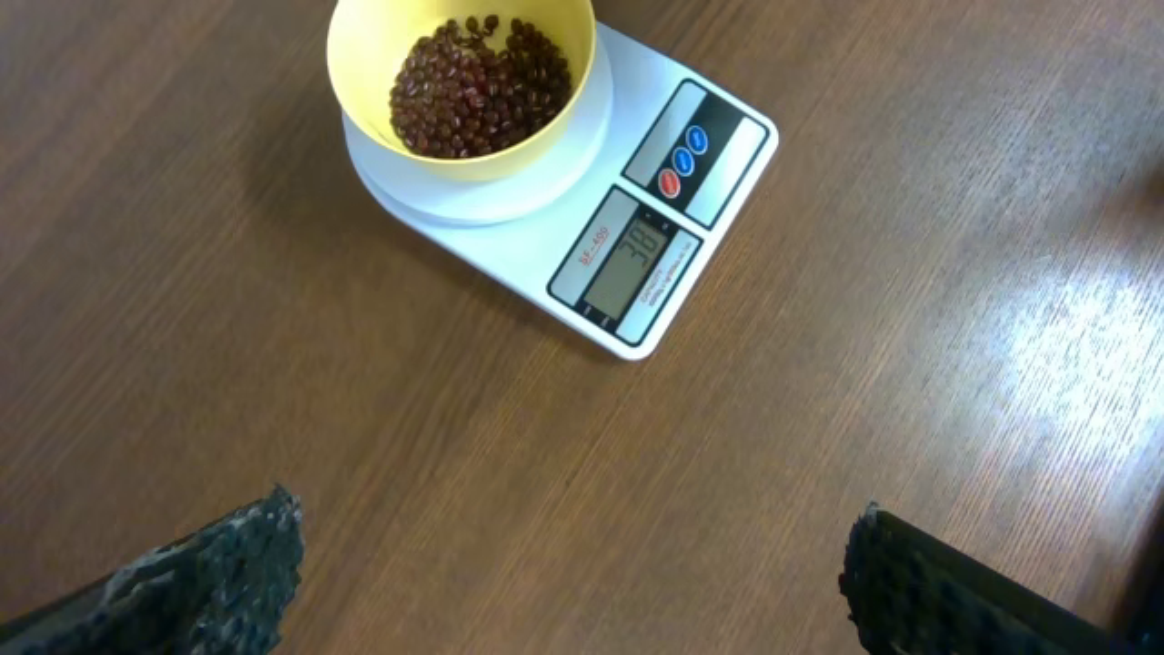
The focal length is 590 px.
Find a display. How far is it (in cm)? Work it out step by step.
Pixel: (641, 246)
Edges: (599, 310), (652, 228)
Size in the image = √((652 - 599)² + (310 - 228)²) = 98 px
True size ≈ 5.1 cm
Depth = focal length · true size / size in the image = 590 · 5.1 / 98 = 30.7 cm
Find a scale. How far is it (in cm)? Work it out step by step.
Pixel: (595, 230)
Edges: (477, 268), (622, 35)
Size in the image = √((622 - 477)² + (268 - 35)²) = 274 px
True size ≈ 15.3 cm
Depth = focal length · true size / size in the image = 590 · 15.3 / 274 = 32.9 cm
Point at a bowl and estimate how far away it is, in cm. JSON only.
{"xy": [377, 26], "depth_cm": 28.1}
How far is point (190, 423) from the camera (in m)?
0.316
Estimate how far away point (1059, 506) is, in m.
0.287
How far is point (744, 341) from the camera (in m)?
0.311
